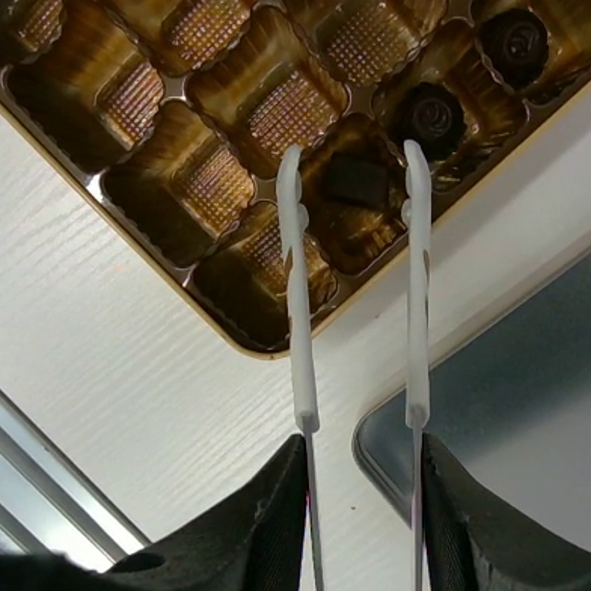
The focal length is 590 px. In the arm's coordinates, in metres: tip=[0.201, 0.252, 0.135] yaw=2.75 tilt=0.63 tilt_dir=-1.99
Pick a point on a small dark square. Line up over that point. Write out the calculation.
Small dark square: at (358, 181)
Where the gripper would land: (358, 344)
Error right in the picture ≈ 0.001 m
Error up in the picture ≈ 0.069 m
Picture right, in the arm's axes = (cos(yaw), sin(yaw)) = (cos(2.75), sin(2.75)) = (-0.924, 0.382)
Picture up, in the arm's axes = (-sin(yaw), cos(yaw)) = (-0.382, -0.924)
Move = error right × picture right + error up × picture up = 0.001 × (-0.924, 0.382) + 0.069 × (-0.382, -0.924) = (-0.027, -0.063) m
New position = tip + move = (0.201, 0.252) + (-0.027, -0.063) = (0.174, 0.189) m
Length of the move = √((-0.027)² + (-0.063)²) = 0.069 m
Lined up before moving (within 0.02 m)? 0.069 ≥ 0.02, so no
